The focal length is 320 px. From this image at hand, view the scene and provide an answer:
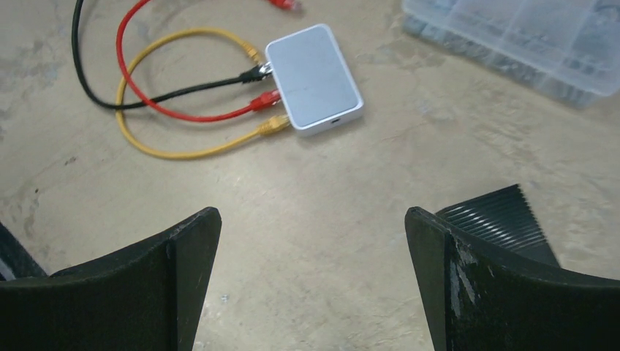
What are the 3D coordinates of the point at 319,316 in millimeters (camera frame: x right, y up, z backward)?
(3, -117, -271)

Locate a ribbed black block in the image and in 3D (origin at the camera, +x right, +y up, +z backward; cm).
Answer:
(498,212), at (14.6, -2.6, -25.2)

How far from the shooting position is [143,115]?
34.9 centimetres

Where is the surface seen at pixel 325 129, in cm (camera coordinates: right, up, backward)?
(1.0, 5.0, -31.8)

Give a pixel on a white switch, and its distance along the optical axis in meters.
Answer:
[315, 77], 0.308 meters

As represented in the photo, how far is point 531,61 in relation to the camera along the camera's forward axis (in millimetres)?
276

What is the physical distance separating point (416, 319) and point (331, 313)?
0.07 meters

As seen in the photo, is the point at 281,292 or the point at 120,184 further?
the point at 120,184

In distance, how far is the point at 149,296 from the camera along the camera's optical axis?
0.281ft

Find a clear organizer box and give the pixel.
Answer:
[526, 37]

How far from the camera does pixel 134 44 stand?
14.94 inches

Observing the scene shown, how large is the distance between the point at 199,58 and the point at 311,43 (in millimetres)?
137

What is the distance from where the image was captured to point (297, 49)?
0.32 metres

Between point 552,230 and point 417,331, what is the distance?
5.68 inches

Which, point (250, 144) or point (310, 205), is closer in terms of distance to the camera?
point (310, 205)

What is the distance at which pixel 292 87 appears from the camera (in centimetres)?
30.8

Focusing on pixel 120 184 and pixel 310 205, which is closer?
pixel 310 205

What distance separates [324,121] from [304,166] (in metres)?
0.05

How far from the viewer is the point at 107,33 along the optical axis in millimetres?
389

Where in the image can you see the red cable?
(267, 99)

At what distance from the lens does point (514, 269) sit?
0.08 m
